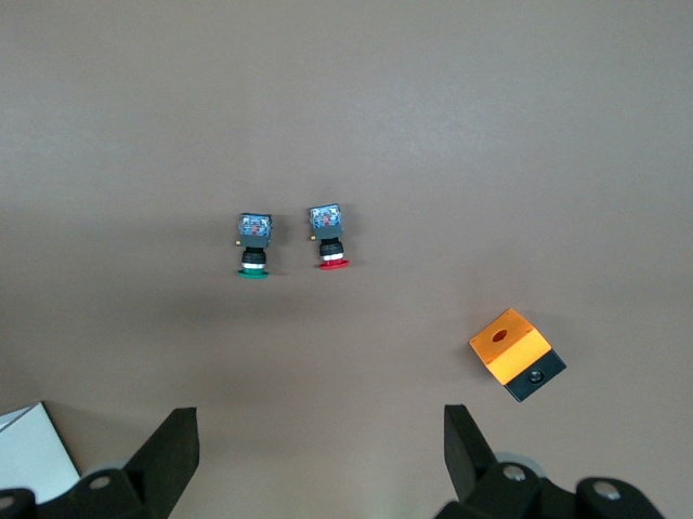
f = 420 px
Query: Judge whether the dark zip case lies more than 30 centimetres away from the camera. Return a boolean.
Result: not in view
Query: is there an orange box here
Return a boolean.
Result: true
